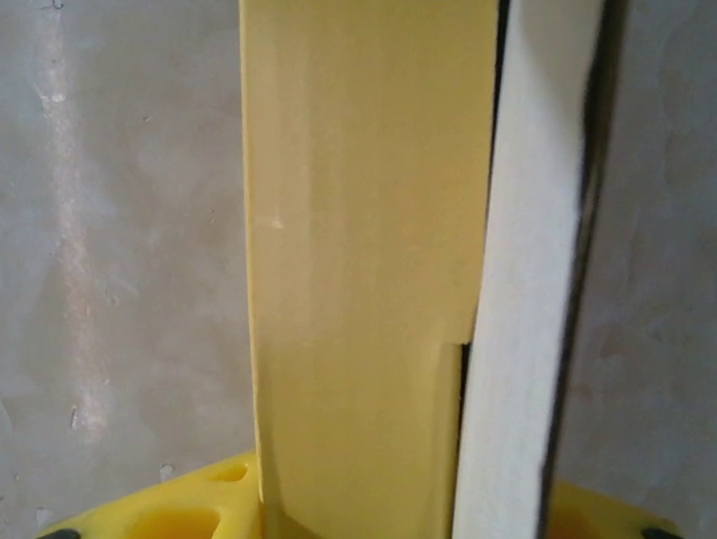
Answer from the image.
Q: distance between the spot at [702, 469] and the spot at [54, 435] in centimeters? 26.5
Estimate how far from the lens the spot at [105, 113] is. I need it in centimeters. 18.5
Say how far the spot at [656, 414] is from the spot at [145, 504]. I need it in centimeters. 20.8
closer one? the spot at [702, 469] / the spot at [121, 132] spot at [121, 132]
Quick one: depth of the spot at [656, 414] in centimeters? 21.2
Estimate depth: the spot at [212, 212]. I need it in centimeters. 19.3
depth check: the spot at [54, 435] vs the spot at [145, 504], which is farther spot at [54, 435]
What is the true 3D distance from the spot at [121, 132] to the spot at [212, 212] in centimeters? 4.2
